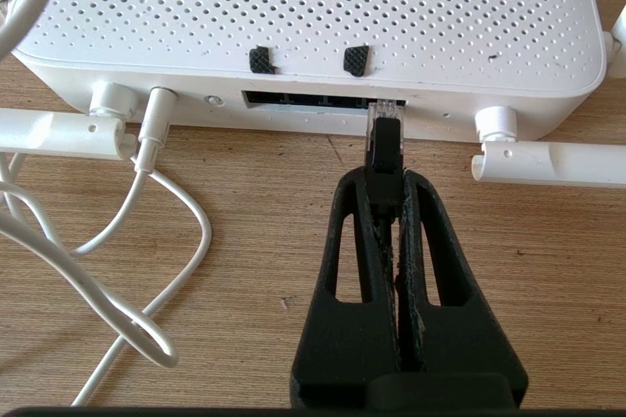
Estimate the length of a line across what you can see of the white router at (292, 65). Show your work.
Physical size ≈ 19.2 cm
Edges: (17, 57), (605, 76)
Size in pixels = √((605 − 17)² + (76 − 57)²) = 588 px
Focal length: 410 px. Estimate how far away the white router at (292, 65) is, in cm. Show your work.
Depth = focal length × physical size ÷ size in pixels = 410 × 19.2 ÷ 588 = 13.4 cm
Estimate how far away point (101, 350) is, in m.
0.132
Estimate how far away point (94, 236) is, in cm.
14.5
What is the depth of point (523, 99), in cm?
13.2
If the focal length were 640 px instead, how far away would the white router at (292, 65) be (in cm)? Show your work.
Depth = focal length × physical size ÷ size in pixels = 640 × 19.2 ÷ 588 = 20.9 cm
